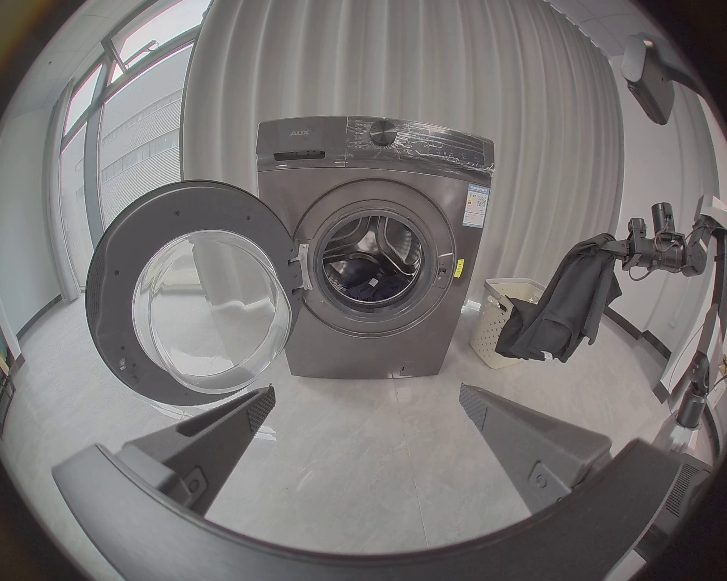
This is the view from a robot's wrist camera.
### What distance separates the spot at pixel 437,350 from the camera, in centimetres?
About 67 centimetres.

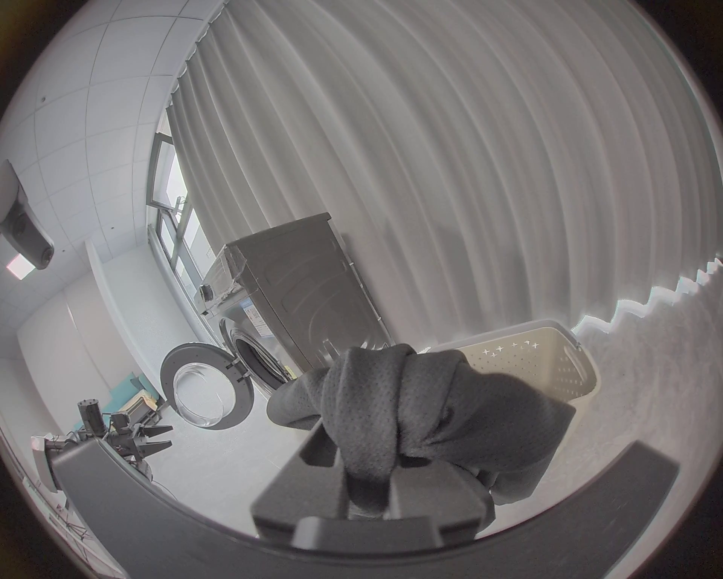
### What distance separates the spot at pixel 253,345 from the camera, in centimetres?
About 55 centimetres.

